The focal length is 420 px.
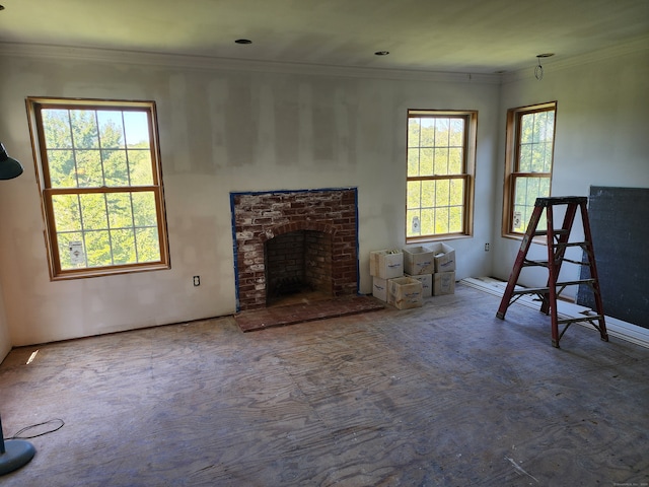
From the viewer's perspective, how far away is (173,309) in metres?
4.76

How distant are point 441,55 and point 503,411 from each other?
11.9 ft

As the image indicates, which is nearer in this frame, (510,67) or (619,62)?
(619,62)

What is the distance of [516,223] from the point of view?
6.04 m

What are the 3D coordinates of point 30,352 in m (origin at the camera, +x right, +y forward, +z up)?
(-2.87, 4.12, -1.06)

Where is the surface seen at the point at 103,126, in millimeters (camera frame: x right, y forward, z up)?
(-2263, 4328, 1202)

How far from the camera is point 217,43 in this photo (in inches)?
155

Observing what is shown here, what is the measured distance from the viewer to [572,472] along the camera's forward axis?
2389mm

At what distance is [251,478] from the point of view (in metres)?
2.41

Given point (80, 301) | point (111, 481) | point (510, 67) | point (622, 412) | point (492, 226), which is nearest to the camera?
point (111, 481)

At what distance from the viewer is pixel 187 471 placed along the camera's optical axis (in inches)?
97.4

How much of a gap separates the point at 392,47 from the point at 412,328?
290cm

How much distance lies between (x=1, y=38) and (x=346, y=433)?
430cm

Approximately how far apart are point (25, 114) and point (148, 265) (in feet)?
6.01

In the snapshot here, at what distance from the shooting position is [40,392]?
339cm

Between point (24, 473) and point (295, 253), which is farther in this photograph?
point (295, 253)

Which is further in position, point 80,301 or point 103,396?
point 80,301

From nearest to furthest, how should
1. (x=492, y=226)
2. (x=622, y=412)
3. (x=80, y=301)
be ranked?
1. (x=622, y=412)
2. (x=80, y=301)
3. (x=492, y=226)

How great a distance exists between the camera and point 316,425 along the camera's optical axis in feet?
9.43

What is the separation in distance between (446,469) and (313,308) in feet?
9.31

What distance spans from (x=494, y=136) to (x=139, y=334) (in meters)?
5.28

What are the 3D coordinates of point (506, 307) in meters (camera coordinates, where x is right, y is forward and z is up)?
(2.01, 4.65, -0.71)

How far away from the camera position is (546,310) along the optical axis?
4770mm
